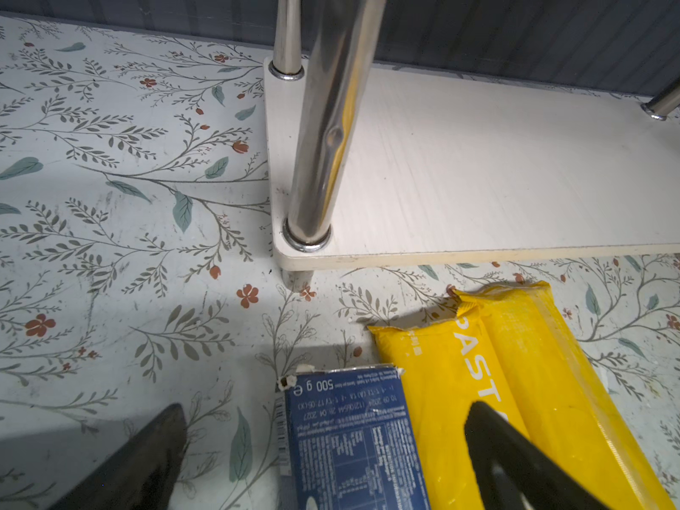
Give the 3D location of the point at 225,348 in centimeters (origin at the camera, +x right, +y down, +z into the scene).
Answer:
(-7.8, 6.0, 19.1)

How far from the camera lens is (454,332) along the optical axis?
0.205 meters

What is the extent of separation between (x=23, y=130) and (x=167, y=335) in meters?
0.224

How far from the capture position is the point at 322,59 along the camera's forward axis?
9.1 centimetres

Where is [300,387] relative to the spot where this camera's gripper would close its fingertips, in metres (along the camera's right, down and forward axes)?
(-0.018, 0.019, 0.065)

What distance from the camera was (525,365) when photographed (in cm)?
20.7

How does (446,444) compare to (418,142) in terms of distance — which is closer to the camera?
(446,444)

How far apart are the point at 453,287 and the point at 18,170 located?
372 millimetres

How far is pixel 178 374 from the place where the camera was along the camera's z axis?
0.177 meters

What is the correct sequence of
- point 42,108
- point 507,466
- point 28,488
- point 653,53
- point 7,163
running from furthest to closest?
point 653,53, point 42,108, point 7,163, point 28,488, point 507,466

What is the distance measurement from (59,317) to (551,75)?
0.770 m

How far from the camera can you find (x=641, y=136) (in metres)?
0.331

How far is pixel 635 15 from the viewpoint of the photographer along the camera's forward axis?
0.488 meters

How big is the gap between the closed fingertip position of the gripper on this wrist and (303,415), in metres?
0.068

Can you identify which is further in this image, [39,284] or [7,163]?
[7,163]

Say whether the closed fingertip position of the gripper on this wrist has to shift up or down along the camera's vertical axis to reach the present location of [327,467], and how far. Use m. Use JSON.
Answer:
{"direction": "down", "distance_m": 0.051}

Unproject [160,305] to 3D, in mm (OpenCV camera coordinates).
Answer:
(-126, 33, 193)

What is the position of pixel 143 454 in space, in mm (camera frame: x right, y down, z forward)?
(-51, 48, 71)

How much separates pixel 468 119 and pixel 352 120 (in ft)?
0.709

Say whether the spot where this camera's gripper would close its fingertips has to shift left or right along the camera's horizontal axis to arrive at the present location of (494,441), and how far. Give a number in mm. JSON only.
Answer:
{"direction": "right", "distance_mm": 48}

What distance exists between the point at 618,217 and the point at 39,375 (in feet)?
1.415

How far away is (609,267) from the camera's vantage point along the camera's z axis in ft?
1.057

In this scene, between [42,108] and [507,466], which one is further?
[42,108]

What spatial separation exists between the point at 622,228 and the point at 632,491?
176 millimetres

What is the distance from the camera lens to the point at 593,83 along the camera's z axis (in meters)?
0.586

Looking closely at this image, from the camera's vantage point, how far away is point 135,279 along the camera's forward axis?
0.648ft

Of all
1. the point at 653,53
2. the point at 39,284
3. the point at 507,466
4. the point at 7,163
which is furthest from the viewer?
the point at 653,53
